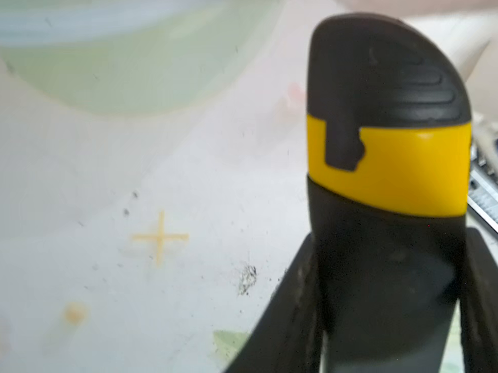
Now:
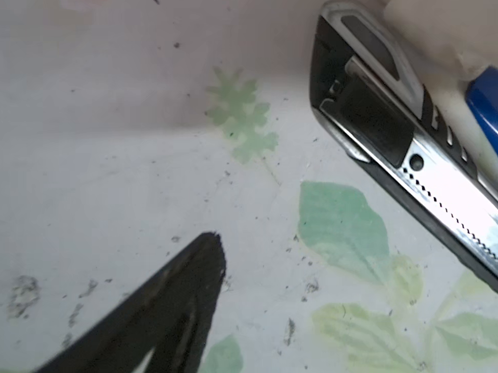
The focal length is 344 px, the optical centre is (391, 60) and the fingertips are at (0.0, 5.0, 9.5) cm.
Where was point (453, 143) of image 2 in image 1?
[493, 173]
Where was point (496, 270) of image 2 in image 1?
out of view
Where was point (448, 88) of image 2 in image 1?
[487, 141]
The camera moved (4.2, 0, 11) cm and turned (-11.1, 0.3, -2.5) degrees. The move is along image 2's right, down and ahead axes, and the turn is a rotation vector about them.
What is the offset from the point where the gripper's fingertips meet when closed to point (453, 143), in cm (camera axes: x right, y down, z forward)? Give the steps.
In image 1: (493, 173)
Lens distortion: small, but non-square pixels can throw off triangulation
Depth ≈ 12.7 cm
Right of the camera ≈ 2.3 cm
Down from the camera ≈ 2.9 cm
From the fingertips = (right, down, depth) - fingertips = (2.3, 2.9, 12.7) - (0.0, 5.0, 9.5) = (2.3, -2.1, 3.2) cm
Would the fingertips close on that exact spot? no
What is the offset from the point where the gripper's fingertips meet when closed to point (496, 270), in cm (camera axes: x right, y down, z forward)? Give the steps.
In image 1: out of view, so can't triangulate
Depth ≈ 13.7 cm
Right of the camera ≈ 4.2 cm
Down from the camera ≈ 7.9 cm
From the fingertips = (right, down, depth) - fingertips = (4.2, 7.9, 13.7) - (0.0, 5.0, 9.5) = (4.2, 2.9, 4.2) cm
Would the fingertips close on that exact spot? no
